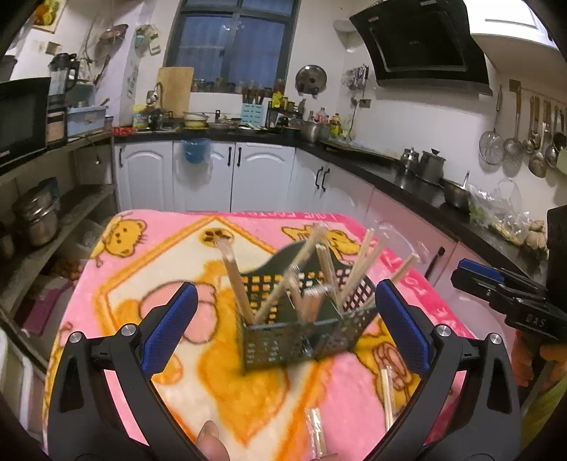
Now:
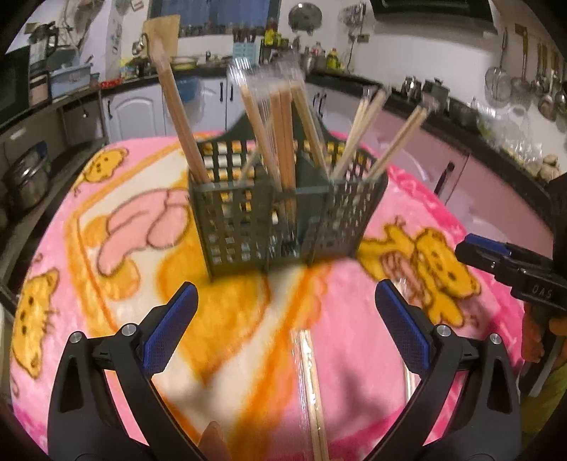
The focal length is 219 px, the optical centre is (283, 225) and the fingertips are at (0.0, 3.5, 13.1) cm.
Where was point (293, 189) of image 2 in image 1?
[313, 323]
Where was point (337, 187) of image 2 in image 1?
[343, 317]
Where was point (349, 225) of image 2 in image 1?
[350, 333]
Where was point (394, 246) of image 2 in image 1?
[385, 338]
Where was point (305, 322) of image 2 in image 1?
[315, 402]
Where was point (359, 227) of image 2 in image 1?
[358, 333]
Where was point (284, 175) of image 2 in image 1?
[308, 318]
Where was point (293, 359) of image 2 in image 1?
[307, 427]
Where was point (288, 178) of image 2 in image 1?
[310, 318]
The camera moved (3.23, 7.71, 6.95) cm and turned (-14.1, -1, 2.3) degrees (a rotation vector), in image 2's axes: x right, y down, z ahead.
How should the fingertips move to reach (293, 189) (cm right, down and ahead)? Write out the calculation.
Same point in image 1: (313, 323)
Lens distortion: too large to triangulate
Depth ≈ 17.3 cm
Right of the camera = (x - centre x) × depth / focal length = (293 - 283) × 17.3 / 219 = 0.8 cm
Down from the camera = (y - centre y) × depth / focal length = (189 - 225) × 17.3 / 219 = -2.8 cm
From the fingertips = (right, down, depth) - fingertips = (0.8, -2.8, 17.3) - (0.0, 3.5, 13.1) = (0.8, -6.3, 4.2) cm
Between the fingers? no
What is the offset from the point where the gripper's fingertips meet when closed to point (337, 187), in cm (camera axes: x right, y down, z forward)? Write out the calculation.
Same point in image 1: (343, 317)
Lens distortion: too large to triangulate
Depth ≈ 18.1 cm
Right of the camera ≈ 4.6 cm
Down from the camera ≈ -3.3 cm
From the fingertips = (right, down, depth) - fingertips = (4.6, -3.3, 18.1) - (0.0, 3.5, 13.1) = (4.6, -6.8, 5.0) cm
Between the fingers? no
